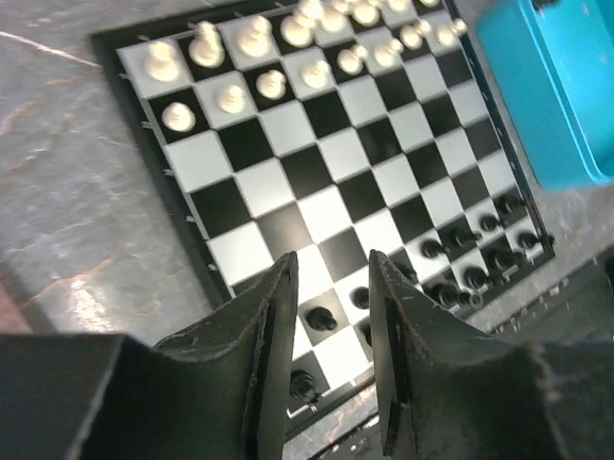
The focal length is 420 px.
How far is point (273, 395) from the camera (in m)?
0.091
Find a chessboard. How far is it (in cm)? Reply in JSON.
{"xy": [318, 121], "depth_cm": 29.6}
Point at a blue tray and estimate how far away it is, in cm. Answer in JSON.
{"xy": [579, 42], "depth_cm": 43.1}
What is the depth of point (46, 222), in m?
0.244
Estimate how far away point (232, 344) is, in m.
0.070
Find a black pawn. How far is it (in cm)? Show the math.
Location: (321, 318)
Endpoints: (314, 308), (327, 330)
Span in pixels = sqrt((327 - 314)**2 + (330 - 308)**2) = 26 px
Actual span ~ 1.7 cm
Depth = focal length * actual span / span in pixels = 420 * 1.7 / 26 = 27.5 cm
